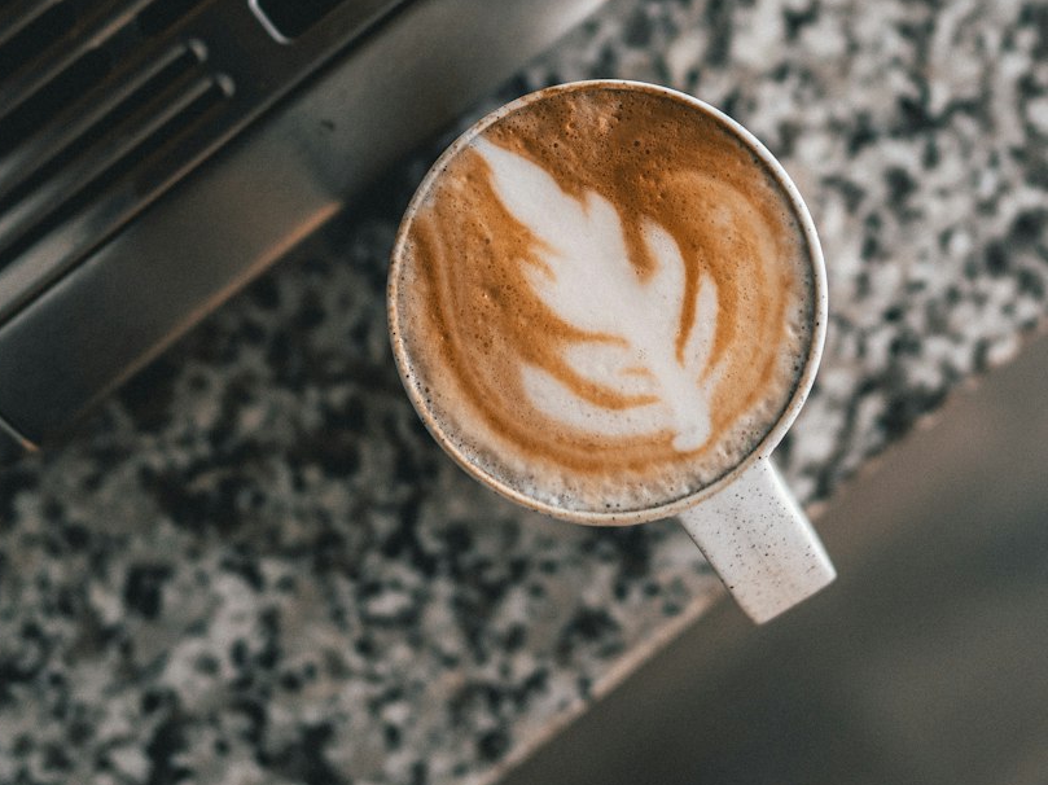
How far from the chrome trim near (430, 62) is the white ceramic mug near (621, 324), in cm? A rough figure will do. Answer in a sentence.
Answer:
The distance separating the white ceramic mug near (621, 324) and the chrome trim near (430, 62) is roughly 6 cm.
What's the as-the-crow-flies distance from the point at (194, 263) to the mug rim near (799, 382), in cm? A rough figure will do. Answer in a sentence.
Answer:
The distance of the point at (194, 263) from the mug rim near (799, 382) is about 12 cm.
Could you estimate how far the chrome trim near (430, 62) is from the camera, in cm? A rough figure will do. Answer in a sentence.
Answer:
From where the picture was taken, the chrome trim near (430, 62) is about 44 cm away.
